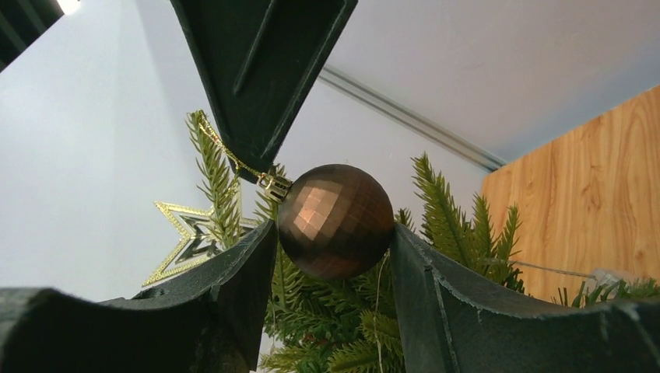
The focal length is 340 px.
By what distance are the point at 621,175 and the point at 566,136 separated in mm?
160

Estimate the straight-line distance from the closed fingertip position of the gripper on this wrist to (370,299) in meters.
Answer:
0.052

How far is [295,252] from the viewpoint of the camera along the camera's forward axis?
12.6cm

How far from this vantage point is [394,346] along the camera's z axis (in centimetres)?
16.3

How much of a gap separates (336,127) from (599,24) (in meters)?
0.469

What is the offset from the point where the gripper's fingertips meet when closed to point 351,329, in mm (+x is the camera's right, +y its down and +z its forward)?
(9, 54, 21)

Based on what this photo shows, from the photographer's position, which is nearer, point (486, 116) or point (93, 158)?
point (93, 158)

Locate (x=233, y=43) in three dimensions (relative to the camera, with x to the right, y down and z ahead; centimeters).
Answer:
(-3.7, -5.3, 12.1)

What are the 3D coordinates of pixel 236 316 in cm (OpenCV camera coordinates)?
(-2.5, 3.2, 8.6)

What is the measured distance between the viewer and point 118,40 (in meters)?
0.638

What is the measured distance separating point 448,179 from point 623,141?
1.093 feet

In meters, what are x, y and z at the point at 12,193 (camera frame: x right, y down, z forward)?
(-0.500, 0.007, 0.515)

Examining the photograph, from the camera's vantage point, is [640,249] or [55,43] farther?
[55,43]

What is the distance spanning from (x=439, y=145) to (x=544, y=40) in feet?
1.002

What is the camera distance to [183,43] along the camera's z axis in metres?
0.673

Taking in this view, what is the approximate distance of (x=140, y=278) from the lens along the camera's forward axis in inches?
20.96

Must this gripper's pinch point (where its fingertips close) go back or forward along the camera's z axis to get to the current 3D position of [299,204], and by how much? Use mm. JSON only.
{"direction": "back", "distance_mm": 23}

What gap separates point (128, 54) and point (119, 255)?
1.247ft

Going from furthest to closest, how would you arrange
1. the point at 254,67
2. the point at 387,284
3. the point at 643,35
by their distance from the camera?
the point at 643,35 → the point at 387,284 → the point at 254,67

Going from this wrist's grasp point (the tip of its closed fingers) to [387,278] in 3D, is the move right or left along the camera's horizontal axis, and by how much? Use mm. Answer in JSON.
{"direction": "right", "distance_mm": 28}

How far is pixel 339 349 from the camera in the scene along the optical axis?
0.534ft

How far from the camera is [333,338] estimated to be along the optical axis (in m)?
0.170

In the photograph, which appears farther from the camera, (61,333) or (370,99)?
(370,99)

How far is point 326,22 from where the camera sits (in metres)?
0.115

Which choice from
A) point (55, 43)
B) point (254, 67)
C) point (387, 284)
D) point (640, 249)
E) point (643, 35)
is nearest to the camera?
point (254, 67)

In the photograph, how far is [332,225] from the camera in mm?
122

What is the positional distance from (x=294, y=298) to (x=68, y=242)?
518 millimetres
